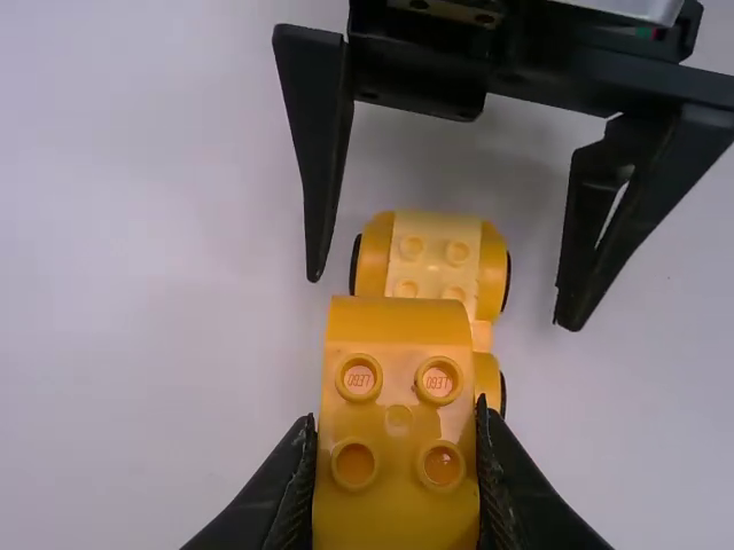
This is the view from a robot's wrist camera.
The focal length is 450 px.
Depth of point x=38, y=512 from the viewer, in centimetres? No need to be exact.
17 centimetres, roughly.

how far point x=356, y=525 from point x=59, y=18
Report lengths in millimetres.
About 303 millimetres apart.

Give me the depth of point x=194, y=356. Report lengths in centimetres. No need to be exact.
The camera is 19 centimetres from point x=194, y=356.

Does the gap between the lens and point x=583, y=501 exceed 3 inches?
yep

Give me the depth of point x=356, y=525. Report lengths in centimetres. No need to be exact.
Depth: 8 centimetres.

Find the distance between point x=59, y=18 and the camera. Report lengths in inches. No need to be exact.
10 inches.

